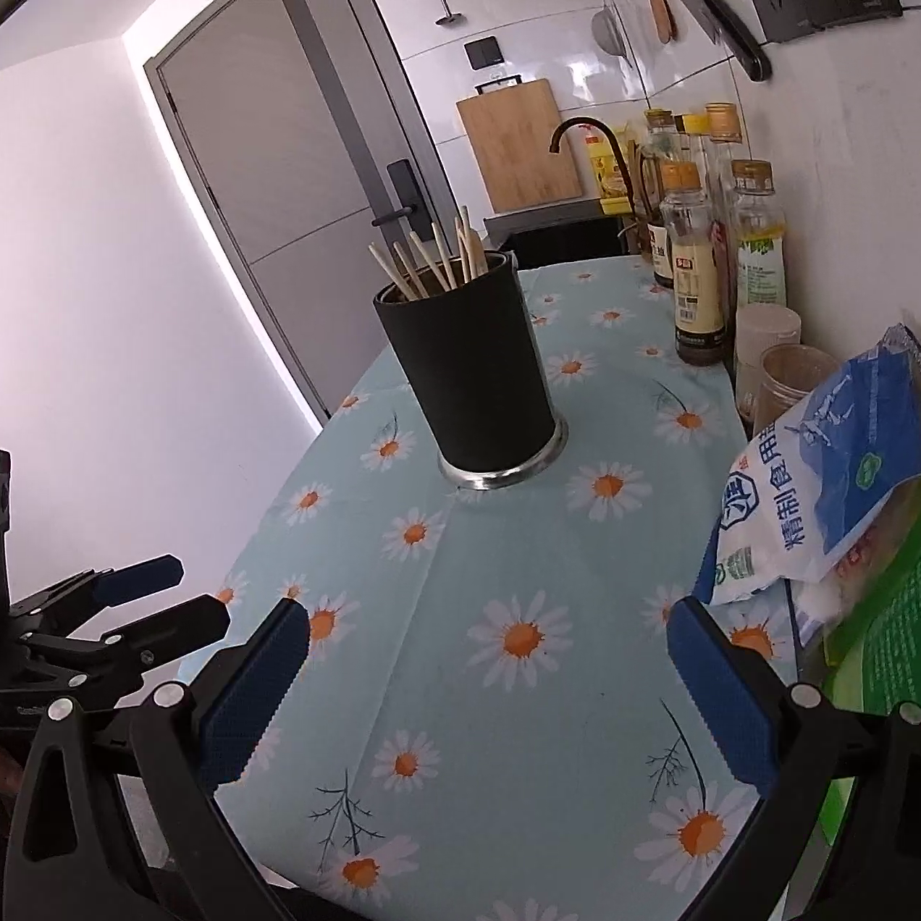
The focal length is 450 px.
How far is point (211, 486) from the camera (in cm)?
141.6
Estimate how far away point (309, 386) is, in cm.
176.8
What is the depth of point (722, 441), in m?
0.317
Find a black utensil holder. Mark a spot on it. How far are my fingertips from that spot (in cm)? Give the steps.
Where the fingertips would meet: at (489, 600), depth ~ 12.9 cm
Black utensil holder: at (463, 345), depth ~ 28.8 cm
Ahead = object depth - fingertip depth = 28.8 - 12.9 = 15.9 cm
Right of the fingertips ~ -1.6 cm
Down from the fingertips ~ -12.5 cm
Distance = sqrt(ahead**2 + right**2 + down**2) = sqrt(15.9**2 + (-1.6)**2 + (-12.5)**2) = 20.3 cm
